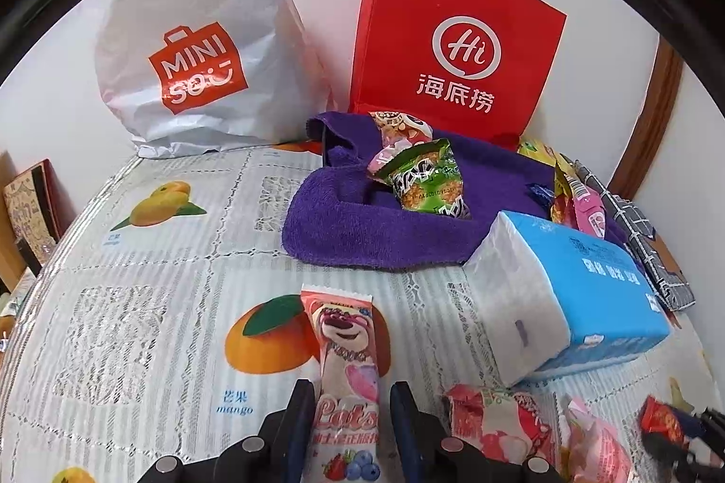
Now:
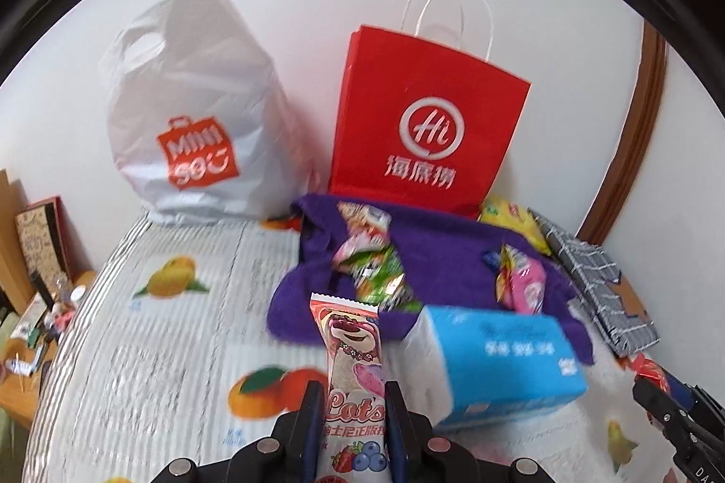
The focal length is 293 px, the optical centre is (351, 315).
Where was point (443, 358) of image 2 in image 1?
[542, 274]
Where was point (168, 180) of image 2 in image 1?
[161, 103]
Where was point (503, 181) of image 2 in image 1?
[537, 121]
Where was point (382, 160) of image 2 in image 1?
[413, 77]
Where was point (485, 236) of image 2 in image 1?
[524, 171]
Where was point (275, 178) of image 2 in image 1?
[289, 92]
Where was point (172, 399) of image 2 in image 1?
[145, 348]
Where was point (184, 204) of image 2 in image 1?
[179, 128]
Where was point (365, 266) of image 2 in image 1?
[412, 170]
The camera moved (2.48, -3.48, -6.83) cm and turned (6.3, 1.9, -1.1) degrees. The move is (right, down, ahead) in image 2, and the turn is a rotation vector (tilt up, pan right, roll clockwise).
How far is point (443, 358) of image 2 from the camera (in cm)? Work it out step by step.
Match in image 1: (542, 274)
Lens distortion: too large to triangulate
Estimated depth ≈ 18.6 cm
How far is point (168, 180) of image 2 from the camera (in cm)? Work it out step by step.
Match in image 1: (161, 103)
Lens distortion: too large to triangulate
Estimated depth ≈ 27.3 cm
